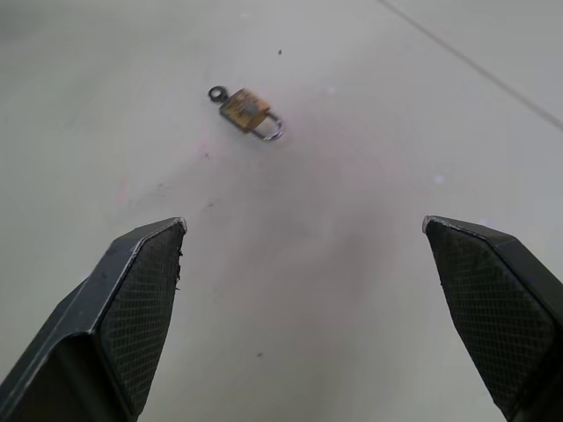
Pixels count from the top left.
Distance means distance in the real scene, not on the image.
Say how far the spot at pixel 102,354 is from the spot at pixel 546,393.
Somewhere around 77 mm.
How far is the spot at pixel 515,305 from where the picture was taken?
64 mm, roughly.
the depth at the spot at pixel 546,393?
Its depth is about 60 mm.
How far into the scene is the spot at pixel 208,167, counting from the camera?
About 209 mm.
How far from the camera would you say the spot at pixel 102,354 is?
Close to 58 mm.
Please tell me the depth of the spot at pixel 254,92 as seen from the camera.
That's 238 mm.
